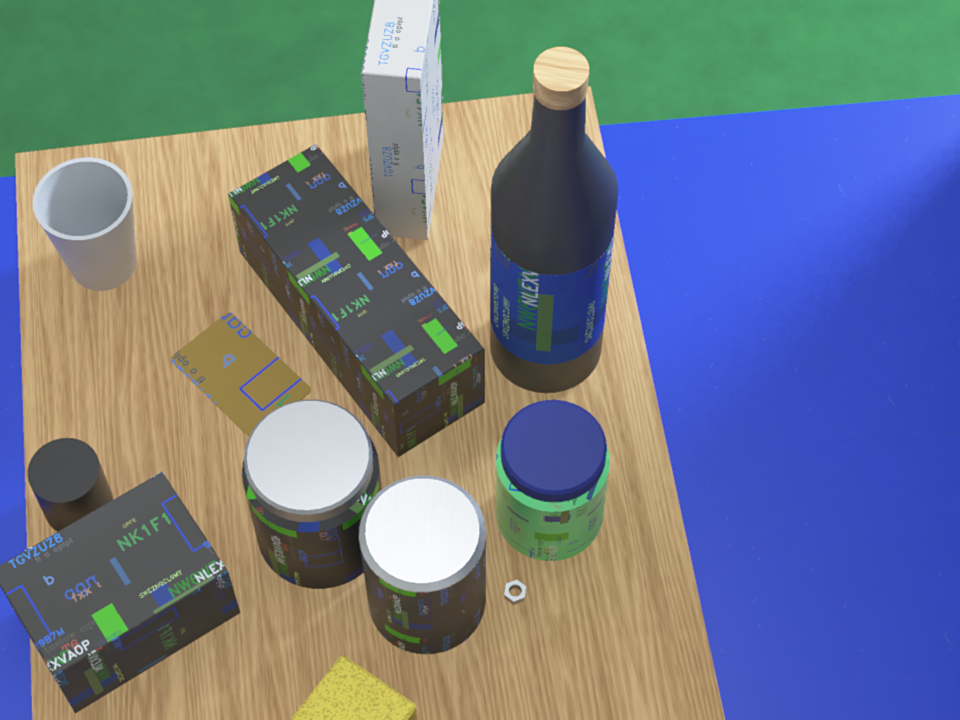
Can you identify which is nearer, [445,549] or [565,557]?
[445,549]

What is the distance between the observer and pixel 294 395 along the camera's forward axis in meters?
1.28

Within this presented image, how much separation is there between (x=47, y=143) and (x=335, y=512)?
1147mm

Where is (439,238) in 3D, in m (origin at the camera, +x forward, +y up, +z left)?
(1.345, 0.085, 0.028)

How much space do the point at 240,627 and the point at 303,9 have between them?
3.902ft

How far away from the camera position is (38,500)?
1.20 metres

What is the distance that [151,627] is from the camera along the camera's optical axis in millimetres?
1146

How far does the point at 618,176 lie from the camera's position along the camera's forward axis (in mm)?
1371

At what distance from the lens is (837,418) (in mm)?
1276

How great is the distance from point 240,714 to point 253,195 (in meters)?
0.34

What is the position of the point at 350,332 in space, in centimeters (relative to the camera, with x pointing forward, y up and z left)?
(122.2, 1.8, 8.2)

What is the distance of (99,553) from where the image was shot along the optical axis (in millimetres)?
1155

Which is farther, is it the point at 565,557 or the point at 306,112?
the point at 306,112

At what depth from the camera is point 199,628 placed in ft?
3.90

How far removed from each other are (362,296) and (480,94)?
0.98 meters

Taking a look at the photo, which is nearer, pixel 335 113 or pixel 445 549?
pixel 445 549

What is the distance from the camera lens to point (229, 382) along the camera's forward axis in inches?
50.73
